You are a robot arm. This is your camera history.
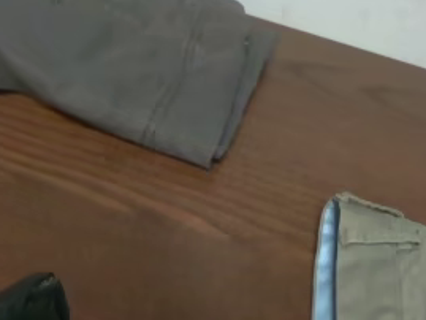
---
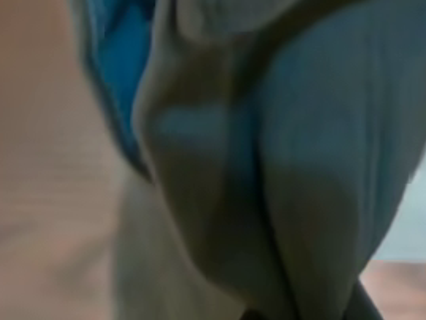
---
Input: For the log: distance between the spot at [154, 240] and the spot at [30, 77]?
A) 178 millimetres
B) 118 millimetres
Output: B)
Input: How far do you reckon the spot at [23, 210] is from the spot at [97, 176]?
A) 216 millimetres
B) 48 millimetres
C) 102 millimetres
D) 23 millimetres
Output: B)
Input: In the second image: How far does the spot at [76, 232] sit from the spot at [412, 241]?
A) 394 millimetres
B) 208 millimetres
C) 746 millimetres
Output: B)
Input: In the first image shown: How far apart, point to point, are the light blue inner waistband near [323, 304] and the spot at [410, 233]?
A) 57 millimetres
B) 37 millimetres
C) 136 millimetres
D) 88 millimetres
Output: D)
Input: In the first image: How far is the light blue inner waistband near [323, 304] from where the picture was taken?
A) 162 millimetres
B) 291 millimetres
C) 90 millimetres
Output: B)
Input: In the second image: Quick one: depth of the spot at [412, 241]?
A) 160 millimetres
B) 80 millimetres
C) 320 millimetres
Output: C)
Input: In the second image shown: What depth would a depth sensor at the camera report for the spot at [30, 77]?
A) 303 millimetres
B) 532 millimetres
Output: A)
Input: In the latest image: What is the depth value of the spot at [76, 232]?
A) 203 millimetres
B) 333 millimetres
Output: B)
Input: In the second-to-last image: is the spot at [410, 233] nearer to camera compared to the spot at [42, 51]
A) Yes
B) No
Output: A)
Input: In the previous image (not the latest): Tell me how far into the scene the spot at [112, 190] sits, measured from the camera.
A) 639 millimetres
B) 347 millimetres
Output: B)
